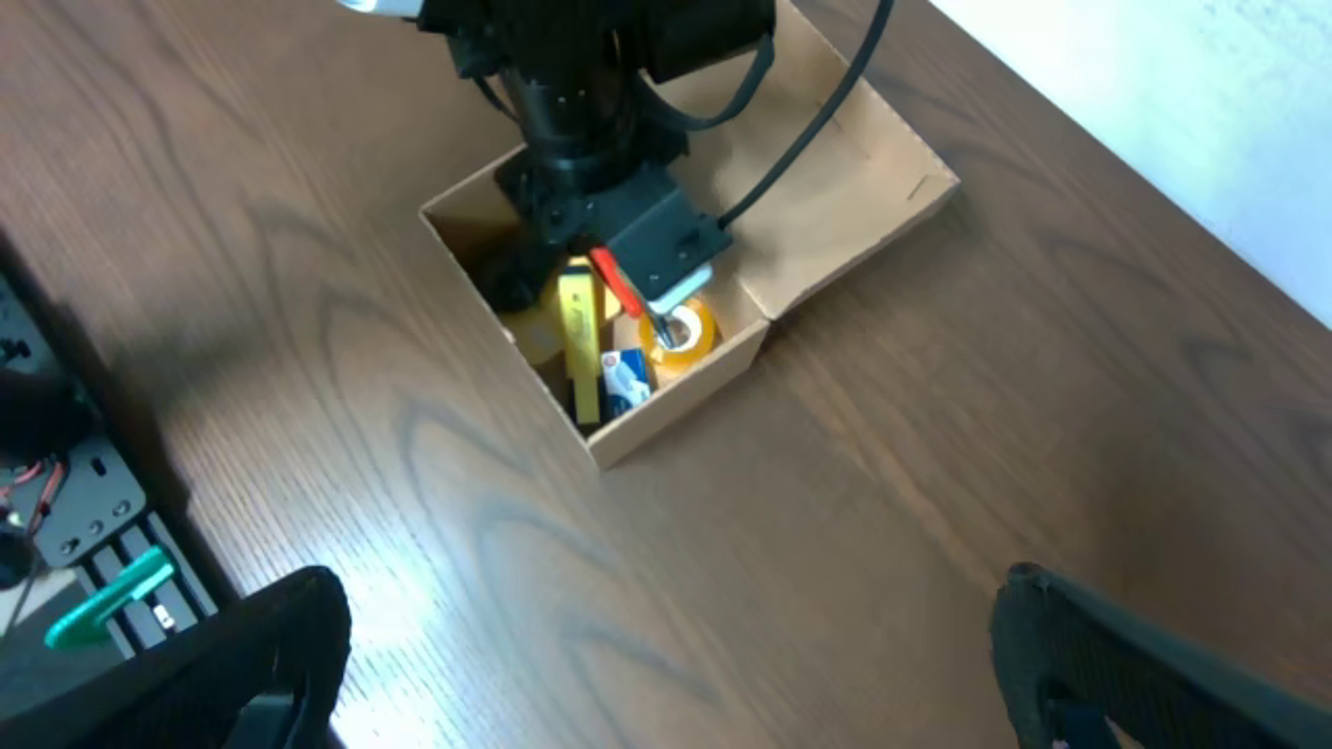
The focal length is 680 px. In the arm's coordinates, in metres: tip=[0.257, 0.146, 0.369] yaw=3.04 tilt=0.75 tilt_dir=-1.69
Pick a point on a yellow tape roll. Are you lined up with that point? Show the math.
Yellow tape roll: at (700, 329)
Where the gripper would land, going straight down: (655, 603)
Offset right in the image ≈ 0.031 m
Offset up in the image ≈ 0.182 m
Image right, in the arm's axes = (cos(yaw), sin(yaw)) = (cos(3.04), sin(3.04)) = (-0.995, 0.101)
Image up, in the arm's axes = (-sin(yaw), cos(yaw)) = (-0.101, -0.995)
Move = offset right × image right + offset up × image up = 0.031 × (-0.995, 0.101) + 0.182 × (-0.101, -0.995) = (-0.049, -0.178) m
Goal = tip + move = (0.257, 0.146) + (-0.049, -0.178) = (0.208, -0.032) m
Length of the move = √((-0.049)² + (-0.178)²) = 0.185 m
Lined up (within 0.02 m)? 0.185 ≥ 0.02, so no
